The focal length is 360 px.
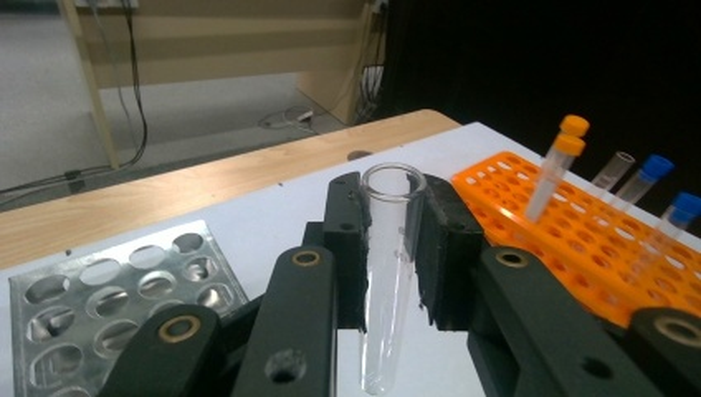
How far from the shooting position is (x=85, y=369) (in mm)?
157

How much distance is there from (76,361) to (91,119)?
77.77 inches

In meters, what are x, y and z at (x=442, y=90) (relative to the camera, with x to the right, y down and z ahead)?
(0.373, -0.439, 1.455)

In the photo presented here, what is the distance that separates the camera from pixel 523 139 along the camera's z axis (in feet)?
3.935

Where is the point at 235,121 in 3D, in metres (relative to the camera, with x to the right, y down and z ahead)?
(-0.609, -0.408, 1.905)

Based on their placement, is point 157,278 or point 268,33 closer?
point 157,278

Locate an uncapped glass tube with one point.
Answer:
(386,273)

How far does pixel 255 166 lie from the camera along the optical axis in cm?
46.2

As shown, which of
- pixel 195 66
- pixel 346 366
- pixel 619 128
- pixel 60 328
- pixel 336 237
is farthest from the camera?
pixel 195 66

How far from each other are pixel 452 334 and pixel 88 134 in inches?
74.51

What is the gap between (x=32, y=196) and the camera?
1.274 metres

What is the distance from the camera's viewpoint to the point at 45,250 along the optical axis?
314 millimetres

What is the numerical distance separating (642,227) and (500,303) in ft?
1.314

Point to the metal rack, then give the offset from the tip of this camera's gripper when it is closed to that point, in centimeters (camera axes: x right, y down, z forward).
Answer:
(108, 305), offset (-13.4, 5.3, 7.1)

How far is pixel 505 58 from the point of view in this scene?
3.916 ft

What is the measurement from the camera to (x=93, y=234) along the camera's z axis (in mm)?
336

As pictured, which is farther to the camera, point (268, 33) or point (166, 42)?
point (268, 33)

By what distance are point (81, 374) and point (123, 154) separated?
5.420 ft

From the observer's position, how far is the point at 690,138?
0.840 metres
